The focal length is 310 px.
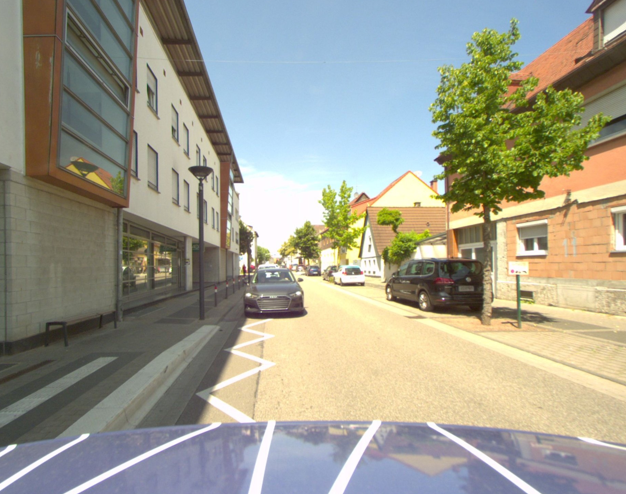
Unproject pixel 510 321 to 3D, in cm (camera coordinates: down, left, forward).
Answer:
(206, -522, 910)

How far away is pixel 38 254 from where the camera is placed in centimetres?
497

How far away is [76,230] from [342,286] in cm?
1756

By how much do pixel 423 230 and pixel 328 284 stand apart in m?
10.7

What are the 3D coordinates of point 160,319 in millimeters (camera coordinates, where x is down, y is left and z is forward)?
(2186, 4645, 8703)

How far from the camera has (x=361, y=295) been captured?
52.7ft

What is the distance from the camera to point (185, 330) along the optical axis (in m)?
7.47

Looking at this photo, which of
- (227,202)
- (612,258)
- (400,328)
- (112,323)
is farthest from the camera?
(227,202)

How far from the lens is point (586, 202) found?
10.4 metres

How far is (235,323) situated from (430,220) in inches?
992

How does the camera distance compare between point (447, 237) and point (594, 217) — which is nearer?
point (594, 217)

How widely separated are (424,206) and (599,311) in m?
22.0

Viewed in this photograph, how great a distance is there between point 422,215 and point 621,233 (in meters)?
20.9

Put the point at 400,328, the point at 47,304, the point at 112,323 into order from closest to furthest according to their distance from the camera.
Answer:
the point at 47,304
the point at 112,323
the point at 400,328

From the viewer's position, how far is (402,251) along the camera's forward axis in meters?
21.4

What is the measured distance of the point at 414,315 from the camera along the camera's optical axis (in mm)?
10065

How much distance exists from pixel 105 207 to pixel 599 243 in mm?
13316

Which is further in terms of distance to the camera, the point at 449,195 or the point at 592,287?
the point at 592,287

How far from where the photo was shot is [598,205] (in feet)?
33.1

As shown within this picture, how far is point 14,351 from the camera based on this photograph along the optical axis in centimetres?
437

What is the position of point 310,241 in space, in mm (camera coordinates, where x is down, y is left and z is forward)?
(-639, 669, 44184)

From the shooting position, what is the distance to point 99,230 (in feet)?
22.7
